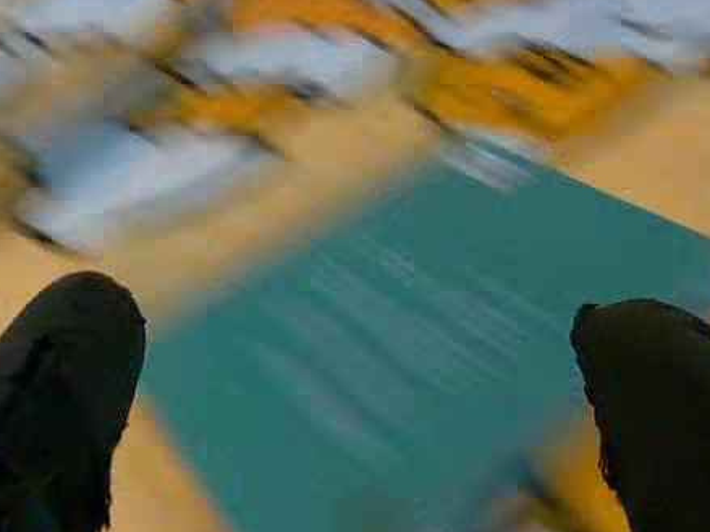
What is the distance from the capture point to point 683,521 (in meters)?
0.078

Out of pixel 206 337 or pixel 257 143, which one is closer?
pixel 206 337

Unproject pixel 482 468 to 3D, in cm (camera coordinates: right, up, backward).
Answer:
(3.8, -6.1, -20.2)

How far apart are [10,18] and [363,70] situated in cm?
26.2

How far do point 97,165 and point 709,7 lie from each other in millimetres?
397

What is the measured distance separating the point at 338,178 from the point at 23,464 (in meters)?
0.269

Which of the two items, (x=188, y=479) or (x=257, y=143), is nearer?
(x=188, y=479)

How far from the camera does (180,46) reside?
0.429 metres

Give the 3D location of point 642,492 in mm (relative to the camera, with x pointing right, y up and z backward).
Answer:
(37, -29, -86)

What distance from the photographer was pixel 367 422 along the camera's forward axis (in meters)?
0.218

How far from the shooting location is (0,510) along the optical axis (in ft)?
0.196

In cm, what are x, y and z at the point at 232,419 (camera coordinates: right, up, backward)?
(-4.2, -5.3, -22.5)

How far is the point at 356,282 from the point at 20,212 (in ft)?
0.580

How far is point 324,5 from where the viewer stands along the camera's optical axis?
49.8cm

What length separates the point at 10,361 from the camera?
71mm

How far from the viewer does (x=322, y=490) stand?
203 mm

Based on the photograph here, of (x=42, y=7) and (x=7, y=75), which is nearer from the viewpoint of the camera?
(x=7, y=75)

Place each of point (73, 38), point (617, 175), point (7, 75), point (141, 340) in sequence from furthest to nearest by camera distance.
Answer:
point (73, 38) > point (7, 75) > point (617, 175) > point (141, 340)

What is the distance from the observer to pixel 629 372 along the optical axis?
9.1 centimetres

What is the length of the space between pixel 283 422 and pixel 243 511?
1.25 inches

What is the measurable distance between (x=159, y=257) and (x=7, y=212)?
8.9cm

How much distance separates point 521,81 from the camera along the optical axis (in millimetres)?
383

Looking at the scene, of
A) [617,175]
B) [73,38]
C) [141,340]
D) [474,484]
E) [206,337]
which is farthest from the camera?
[73,38]
